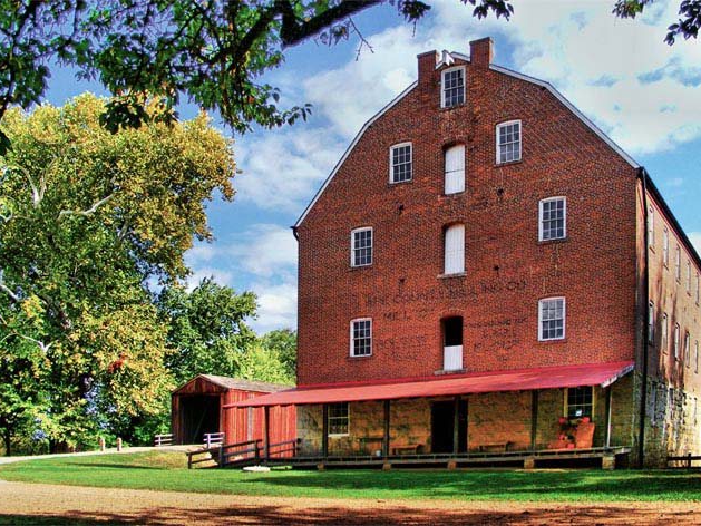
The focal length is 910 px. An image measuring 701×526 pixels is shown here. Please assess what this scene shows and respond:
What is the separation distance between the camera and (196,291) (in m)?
49.9

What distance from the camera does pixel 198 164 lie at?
132 ft

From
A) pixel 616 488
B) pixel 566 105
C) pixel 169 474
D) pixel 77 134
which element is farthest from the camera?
pixel 77 134

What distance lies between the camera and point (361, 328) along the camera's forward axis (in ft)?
105

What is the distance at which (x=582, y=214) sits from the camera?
2809cm

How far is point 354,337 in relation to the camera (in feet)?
105

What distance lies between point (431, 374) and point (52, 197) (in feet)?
60.9

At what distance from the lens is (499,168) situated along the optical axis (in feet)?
98.3

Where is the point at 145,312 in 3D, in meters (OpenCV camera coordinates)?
(-9.34, 2.26, 41.29)

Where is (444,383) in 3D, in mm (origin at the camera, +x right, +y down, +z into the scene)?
(2920, 3772, 28279)

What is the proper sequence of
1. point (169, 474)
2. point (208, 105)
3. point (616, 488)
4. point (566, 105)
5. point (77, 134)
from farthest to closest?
point (77, 134) → point (566, 105) → point (169, 474) → point (616, 488) → point (208, 105)

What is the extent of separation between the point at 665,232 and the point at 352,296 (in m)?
11.2

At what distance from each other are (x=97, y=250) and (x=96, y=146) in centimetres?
445

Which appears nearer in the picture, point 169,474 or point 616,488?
point 616,488

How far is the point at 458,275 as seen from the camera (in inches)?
1186

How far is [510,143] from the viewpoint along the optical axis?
29903mm

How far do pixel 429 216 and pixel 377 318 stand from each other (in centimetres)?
397

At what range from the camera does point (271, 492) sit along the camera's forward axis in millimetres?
17876

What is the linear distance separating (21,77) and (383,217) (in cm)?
2216

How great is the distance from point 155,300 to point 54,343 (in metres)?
10.3

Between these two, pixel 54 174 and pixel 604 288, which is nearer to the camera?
pixel 604 288

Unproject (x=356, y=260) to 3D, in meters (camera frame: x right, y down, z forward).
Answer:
(0.20, -0.10, 32.56)

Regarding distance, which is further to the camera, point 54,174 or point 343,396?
point 54,174
